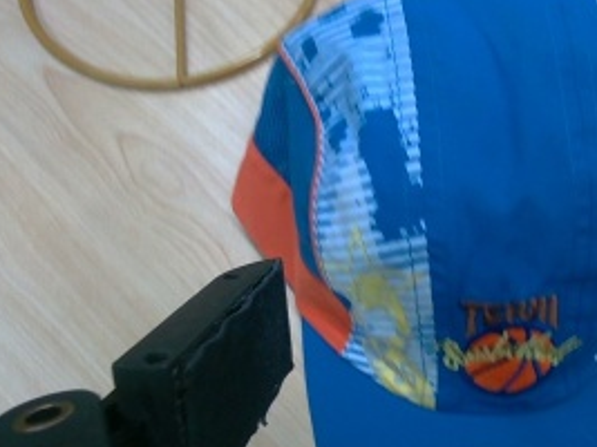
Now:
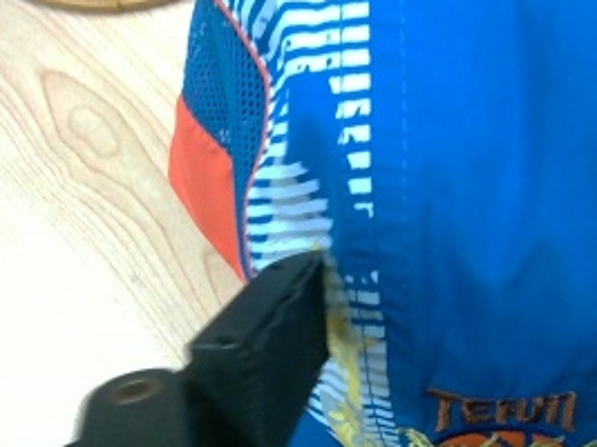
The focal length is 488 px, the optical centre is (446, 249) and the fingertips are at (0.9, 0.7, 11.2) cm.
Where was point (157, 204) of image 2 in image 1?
[215, 228]
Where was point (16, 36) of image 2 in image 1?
[98, 111]
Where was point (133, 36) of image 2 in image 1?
[191, 107]
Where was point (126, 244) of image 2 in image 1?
[191, 260]
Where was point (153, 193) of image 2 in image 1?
[211, 220]
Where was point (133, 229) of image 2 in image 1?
[196, 248]
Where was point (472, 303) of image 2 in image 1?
[489, 233]
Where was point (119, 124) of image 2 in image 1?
[182, 170]
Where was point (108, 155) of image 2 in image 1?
[174, 194]
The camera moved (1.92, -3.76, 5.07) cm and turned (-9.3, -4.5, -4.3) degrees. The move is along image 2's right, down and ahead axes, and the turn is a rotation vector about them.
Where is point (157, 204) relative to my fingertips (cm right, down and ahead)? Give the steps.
Same point in image 1: (215, 228)
Lens distortion: small
Without the rotation = (215, 228) rotated by (9.3, 4.5, 4.3) degrees = (261, 134)
Parallax in x = 261 - 157 = 104 px
Pixels from centre = 261 - 446 = -185 px
Depth = (focal length · move right - pixels from centre · move ahead) / parallax = (488 · 1.92 - (-185) · 5.07) / 104 = (936.96 - (-937.95)) / 104 = 1874.91 / 104 = 18.0 cm
Right of the camera = (x - centre x) · depth / focal length = (157 - 446) · 18.0 / 488 = -10.7 cm
Down from the camera = (y - centre y) · depth / focal length = (204 - 249) · 18.0 / 488 = -1.7 cm
Offset = (right, down, depth) - fingertips = (-10.7, -1.7, 18.0) - (0.9, 0.7, 11.2) = (-11.6, -2.4, 6.8) cm
Between the fingers? no
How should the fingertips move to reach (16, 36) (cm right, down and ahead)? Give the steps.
Same point in image 1: (98, 111)
Lens distortion: small
Without the rotation = (98, 111) rotated by (9.3, 4.5, 4.3) degrees = (147, 5)
Parallax in x = 147 - 16 = 131 px
Pixels from centre = 147 - 446 = -299 px
Depth = (focal length · move right - pixels from centre · move ahead) / parallax = (488 · 1.92 - (-299) · 5.07) / 131 = (936.96 - (-1515.93)) / 131 = 2452.89 / 131 = 18.7 cm
Right of the camera ≈ -16.6 cm
Down from the camera ≈ -8.3 cm
Offset = (right, down, depth) - fingertips = (-16.6, -8.3, 18.7) - (0.9, 0.7, 11.2) = (-17.5, -9.0, 7.5) cm
Between the fingers? no
